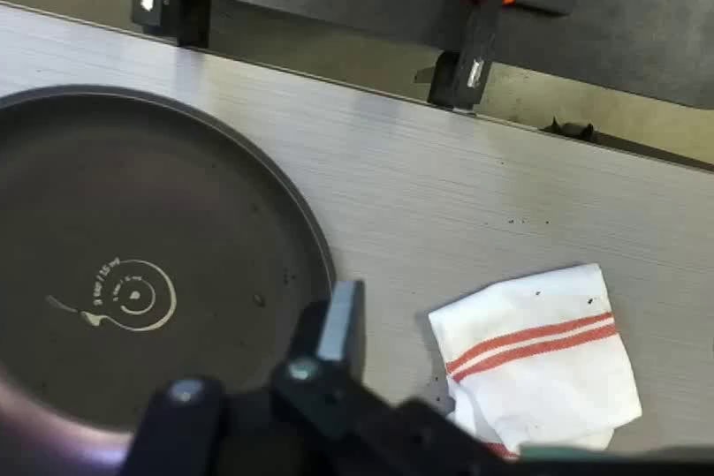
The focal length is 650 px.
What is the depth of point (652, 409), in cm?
57.3
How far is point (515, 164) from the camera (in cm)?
50.6
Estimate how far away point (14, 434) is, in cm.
47.6
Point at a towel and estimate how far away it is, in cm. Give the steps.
Location: (545, 363)
Edges: (447, 388), (625, 349)
Apparent size = sqrt((625 - 447)^2 + (388 - 349)^2) = 182 px
Physical size ≈ 14.9 cm
Distance = focal length * physical size / apparent size = 650 * 14.9 / 182 = 53.2 cm
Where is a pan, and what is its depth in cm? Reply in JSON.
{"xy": [91, 266], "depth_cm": 48.2}
